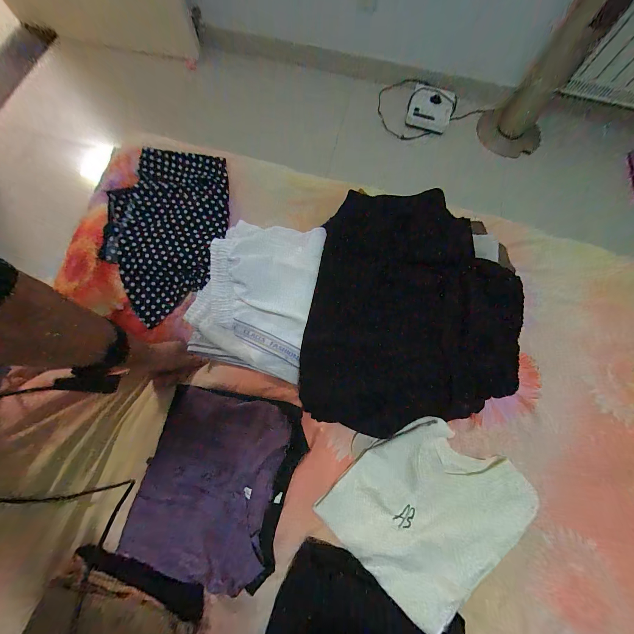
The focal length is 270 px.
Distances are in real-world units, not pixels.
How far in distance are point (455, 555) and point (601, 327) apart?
45.0cm

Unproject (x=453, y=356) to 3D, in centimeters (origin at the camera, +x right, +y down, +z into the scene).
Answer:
(19.9, 5.7, 39.9)

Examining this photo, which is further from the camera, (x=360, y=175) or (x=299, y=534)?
(x=360, y=175)

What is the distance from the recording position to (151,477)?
0.425m

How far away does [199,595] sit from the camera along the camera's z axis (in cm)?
40.2

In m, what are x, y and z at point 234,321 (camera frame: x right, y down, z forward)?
(-0.147, 0.008, 0.488)

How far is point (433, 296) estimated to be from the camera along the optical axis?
1.369 feet

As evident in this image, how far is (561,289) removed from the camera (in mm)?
502

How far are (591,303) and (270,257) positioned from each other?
58.2cm

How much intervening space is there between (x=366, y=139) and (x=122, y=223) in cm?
56.4

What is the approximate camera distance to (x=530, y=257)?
0.518 metres

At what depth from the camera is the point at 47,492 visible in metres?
0.435

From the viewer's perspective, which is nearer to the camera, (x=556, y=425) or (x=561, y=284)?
(x=556, y=425)

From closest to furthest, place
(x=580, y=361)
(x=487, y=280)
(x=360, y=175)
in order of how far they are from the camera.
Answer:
1. (x=487, y=280)
2. (x=580, y=361)
3. (x=360, y=175)

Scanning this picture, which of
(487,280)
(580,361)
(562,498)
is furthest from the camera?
(580,361)

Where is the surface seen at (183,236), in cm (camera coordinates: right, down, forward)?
(-25.3, -15.3, 51.6)

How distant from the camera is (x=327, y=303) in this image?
0.467 m

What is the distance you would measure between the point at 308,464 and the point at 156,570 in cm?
26.1

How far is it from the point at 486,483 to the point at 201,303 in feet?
1.807

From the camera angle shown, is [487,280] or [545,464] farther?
[545,464]

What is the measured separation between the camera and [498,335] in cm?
37.2

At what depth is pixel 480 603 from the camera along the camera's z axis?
0.397 meters

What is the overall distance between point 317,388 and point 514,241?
472mm
